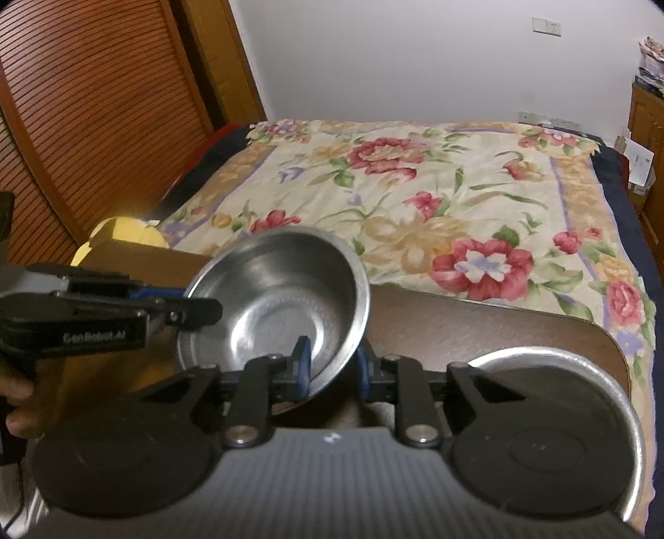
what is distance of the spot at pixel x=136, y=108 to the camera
78.2 cm
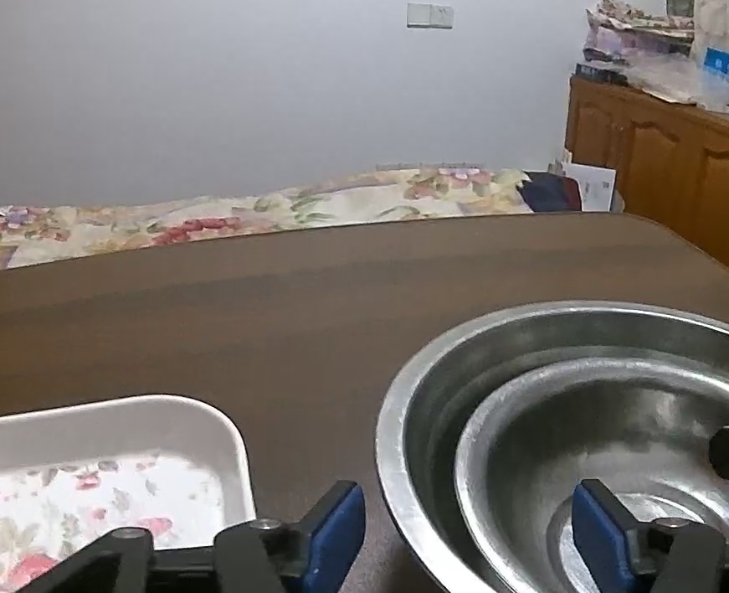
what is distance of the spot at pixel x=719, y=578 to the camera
7.2 cm
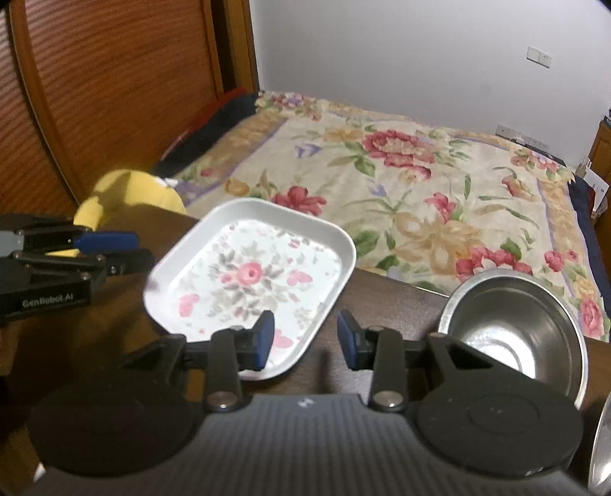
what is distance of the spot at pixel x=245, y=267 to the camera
23.8 cm
